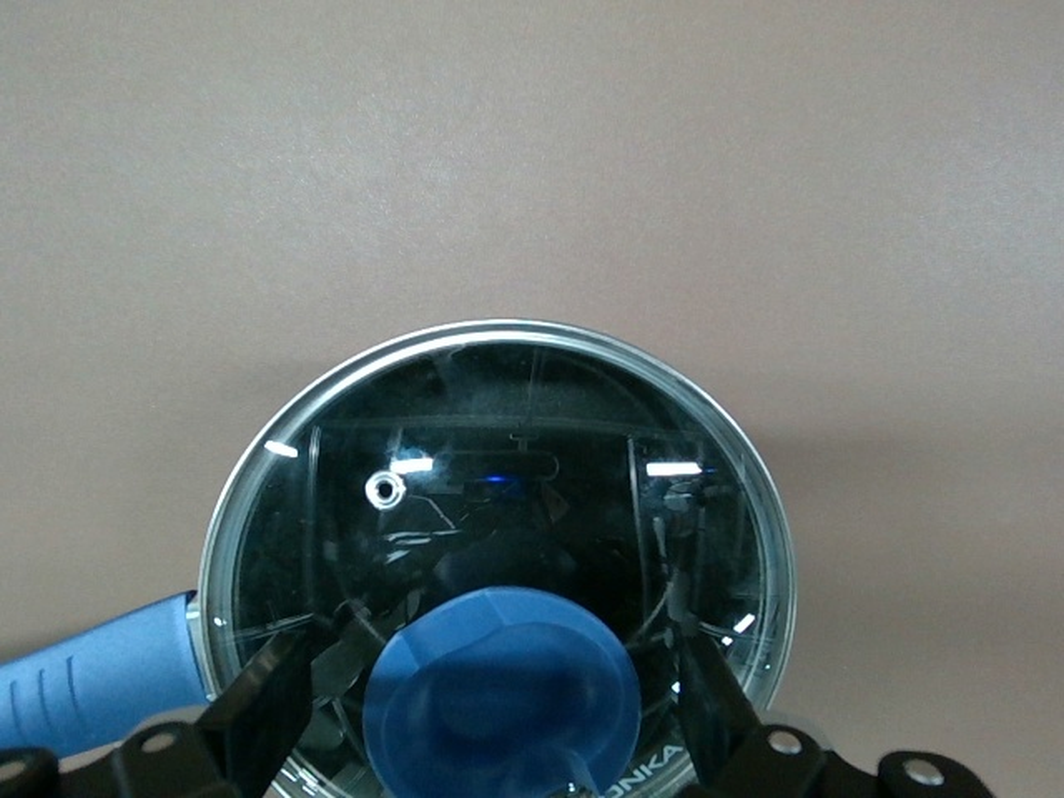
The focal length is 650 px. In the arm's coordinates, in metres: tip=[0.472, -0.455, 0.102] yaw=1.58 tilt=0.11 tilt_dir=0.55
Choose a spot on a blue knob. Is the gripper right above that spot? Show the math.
Blue knob: pixel (497, 697)
Where the gripper would land: (496, 649)
Offset right in the image ≈ 0.000 m
Offset up in the image ≈ 0.003 m
Image right, in the arm's axes = (cos(yaw), sin(yaw)) = (cos(1.58), sin(1.58)) = (-0.009, 1.000)
Image up, in the arm's axes = (-sin(yaw), cos(yaw)) = (-1.000, -0.009)
Move = offset right · image right + offset up · image up = 0.000 · (-0.009, 1.000) + 0.003 · (-1.000, -0.009) = (-0.003, 0.000) m
Goal = tip + move = (0.472, -0.455) + (-0.003, 0.000) = (0.469, -0.455) m
Distance to move = √((-0.003)² + 0.000²) = 0.003 m
Lined up (within 0.02 m)? 0.003 < 0.02, so yes
